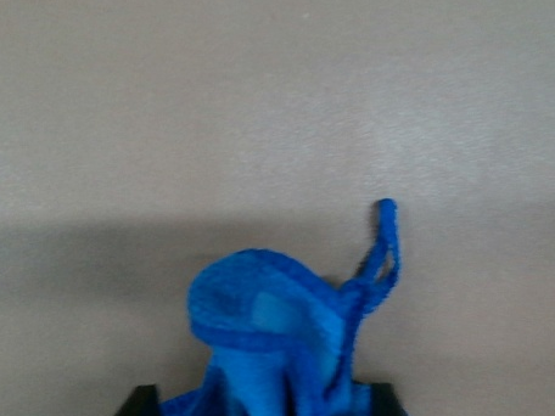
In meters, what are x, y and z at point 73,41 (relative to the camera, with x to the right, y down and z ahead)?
(-0.071, -0.058, 0.170)

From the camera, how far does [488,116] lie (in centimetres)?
16.8

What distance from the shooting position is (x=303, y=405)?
0.126 meters

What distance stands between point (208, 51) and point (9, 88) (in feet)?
0.235

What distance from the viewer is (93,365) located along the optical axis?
172 millimetres

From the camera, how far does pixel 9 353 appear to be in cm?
17.2

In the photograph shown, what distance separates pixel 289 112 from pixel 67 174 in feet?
0.269

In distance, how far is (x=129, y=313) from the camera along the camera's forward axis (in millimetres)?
171

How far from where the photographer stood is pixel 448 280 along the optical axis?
16.9cm

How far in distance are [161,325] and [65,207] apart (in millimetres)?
55

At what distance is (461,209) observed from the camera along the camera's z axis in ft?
0.553

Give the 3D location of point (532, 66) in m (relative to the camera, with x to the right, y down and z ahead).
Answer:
(0.092, -0.051, 0.167)

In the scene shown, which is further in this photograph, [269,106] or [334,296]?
[269,106]

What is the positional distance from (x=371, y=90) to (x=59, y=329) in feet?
0.466

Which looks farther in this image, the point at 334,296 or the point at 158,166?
the point at 158,166

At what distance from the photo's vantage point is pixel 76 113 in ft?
0.559

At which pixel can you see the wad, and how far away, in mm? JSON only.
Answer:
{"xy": [268, 339], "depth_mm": 121}

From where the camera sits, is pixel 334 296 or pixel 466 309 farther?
pixel 466 309
